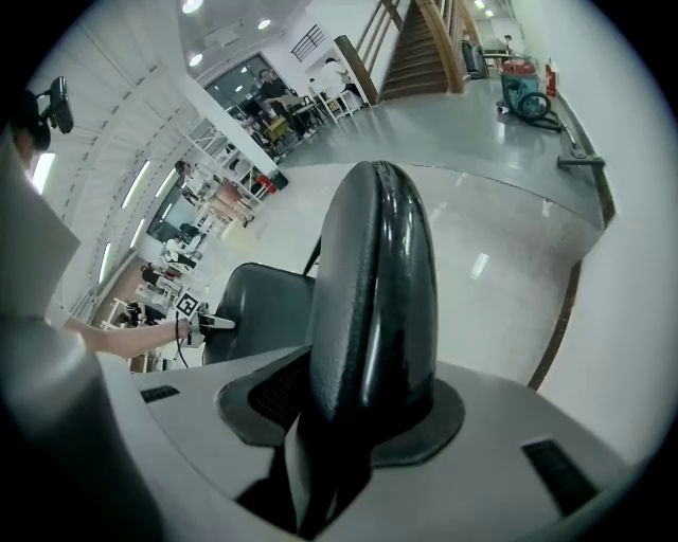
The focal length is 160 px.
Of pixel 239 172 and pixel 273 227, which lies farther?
pixel 239 172

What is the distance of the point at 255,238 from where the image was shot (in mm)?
1921

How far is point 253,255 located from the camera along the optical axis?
184.4 cm

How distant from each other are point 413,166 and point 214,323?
3.590ft

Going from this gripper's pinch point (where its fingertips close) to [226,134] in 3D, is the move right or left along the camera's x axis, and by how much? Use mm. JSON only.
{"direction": "left", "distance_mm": 1811}

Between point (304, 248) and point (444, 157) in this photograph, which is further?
point (304, 248)

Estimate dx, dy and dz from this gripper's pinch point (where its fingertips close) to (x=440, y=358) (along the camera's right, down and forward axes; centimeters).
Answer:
(41.3, 32.5, 44.8)

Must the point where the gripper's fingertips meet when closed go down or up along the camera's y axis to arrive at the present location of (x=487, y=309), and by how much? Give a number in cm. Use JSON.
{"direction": "down", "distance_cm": 12.7}

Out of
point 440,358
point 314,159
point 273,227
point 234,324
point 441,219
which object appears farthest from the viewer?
point 273,227

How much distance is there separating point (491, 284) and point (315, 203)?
161.9cm

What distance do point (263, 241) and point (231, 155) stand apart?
1909 millimetres

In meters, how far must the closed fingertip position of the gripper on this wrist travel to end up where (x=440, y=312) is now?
0.71

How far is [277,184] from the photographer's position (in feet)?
8.22

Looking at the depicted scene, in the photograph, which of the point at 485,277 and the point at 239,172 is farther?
the point at 239,172

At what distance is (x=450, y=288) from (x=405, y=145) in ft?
3.11

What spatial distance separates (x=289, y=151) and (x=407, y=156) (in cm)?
290.9

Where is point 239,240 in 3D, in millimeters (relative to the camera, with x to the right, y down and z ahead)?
(-1259, -327, 1781)

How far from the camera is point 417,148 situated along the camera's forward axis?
80.9 centimetres

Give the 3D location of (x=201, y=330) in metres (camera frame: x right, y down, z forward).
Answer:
(-0.379, 0.172, 0.337)

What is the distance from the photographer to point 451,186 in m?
0.68

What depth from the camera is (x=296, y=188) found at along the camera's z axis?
7.157 ft

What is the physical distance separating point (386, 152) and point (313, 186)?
1.19 meters

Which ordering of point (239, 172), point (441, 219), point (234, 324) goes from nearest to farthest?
point (234, 324), point (441, 219), point (239, 172)

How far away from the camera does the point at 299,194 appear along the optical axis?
6.565 ft

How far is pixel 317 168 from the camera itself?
151.3 cm

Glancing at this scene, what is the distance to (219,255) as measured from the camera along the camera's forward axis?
2.78 meters

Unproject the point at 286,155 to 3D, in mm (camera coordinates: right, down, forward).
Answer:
(-1100, -2229, 2723)
